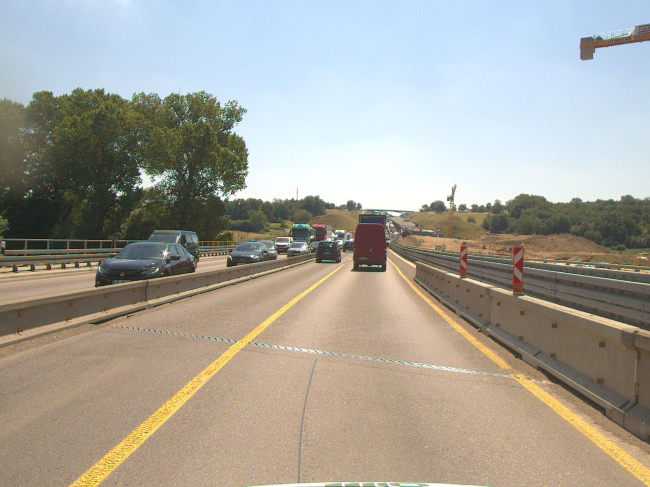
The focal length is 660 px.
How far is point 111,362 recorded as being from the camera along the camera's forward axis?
26.9 ft

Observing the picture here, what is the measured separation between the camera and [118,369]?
7795 mm

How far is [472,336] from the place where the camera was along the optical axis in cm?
1115

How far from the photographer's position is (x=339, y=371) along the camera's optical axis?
25.4 ft

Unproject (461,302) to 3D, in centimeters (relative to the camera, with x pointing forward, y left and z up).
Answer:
(1492, -311, -130)

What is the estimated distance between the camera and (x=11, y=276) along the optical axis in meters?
24.4

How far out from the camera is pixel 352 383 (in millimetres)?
6936

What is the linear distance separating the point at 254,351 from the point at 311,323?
3578 mm

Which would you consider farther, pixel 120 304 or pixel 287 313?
pixel 287 313

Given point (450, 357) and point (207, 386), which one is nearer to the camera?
point (207, 386)

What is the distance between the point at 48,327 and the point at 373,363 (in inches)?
198

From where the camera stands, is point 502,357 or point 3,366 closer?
point 3,366

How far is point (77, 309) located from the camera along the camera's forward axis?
36.0 feet

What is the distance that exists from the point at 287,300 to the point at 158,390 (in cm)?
1070

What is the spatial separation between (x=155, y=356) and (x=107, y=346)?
1142 mm

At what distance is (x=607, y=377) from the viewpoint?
6.26 metres

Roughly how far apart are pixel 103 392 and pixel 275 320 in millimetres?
6469

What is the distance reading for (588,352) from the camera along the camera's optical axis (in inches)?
268

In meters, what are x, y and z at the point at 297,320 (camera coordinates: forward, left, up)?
(13.00, 0.53, -1.45)

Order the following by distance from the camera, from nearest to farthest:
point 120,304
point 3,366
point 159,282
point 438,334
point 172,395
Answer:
point 172,395
point 3,366
point 438,334
point 120,304
point 159,282

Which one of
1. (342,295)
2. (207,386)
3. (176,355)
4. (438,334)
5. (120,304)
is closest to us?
(207,386)

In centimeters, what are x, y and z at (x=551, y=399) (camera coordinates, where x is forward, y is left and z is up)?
(650, -226, -149)

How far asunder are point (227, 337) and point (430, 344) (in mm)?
3209
